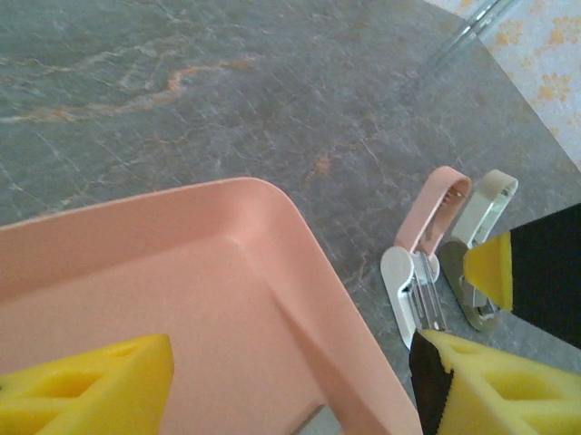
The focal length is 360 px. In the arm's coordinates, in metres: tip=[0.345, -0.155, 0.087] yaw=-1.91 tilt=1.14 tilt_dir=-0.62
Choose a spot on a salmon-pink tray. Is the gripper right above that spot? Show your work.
Salmon-pink tray: at (300, 263)
Spot straight below the gripper: (200, 391)
Gap right in the picture ≈ 0.030 m
Gap up in the picture ≈ 0.053 m
Picture right, in the arm's axes = (cos(yaw), sin(yaw)) = (cos(-1.91), sin(-1.91)) = (-0.333, -0.943)
Picture up, in the arm's axes = (-sin(yaw), cos(yaw)) = (0.943, -0.333)
Move = gap right * picture right + gap up * picture up = 0.030 * (-0.333, -0.943) + 0.053 * (0.943, -0.333) = (0.040, -0.046) m
Target = tip + move = (0.345, -0.155) + (0.040, -0.046) = (0.385, -0.201) m
Length of the move = sqrt(0.040^2 + (-0.046)^2) = 0.061 m
Lined up (within 0.02 m)? 0.061 >= 0.02, so no
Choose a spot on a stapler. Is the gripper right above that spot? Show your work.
Stapler: at (427, 239)
Spot straight below the gripper: (200, 391)
Gap right in the picture ≈ 0.126 m
Gap up in the picture ≈ 0.096 m
Picture right, in the arm's axes = (cos(yaw), sin(yaw)) = (cos(-1.91), sin(-1.91)) = (-0.333, -0.943)
Picture up, in the arm's axes = (-sin(yaw), cos(yaw)) = (0.943, -0.333)
Move = gap right * picture right + gap up * picture up = 0.126 * (-0.333, -0.943) + 0.096 * (0.943, -0.333) = (0.049, -0.151) m
Target = tip + move = (0.345, -0.155) + (0.049, -0.151) = (0.394, -0.306) m
Length of the move = sqrt(0.049^2 + (-0.151)^2) = 0.159 m
Lined up (within 0.02 m)? 0.159 >= 0.02, so no
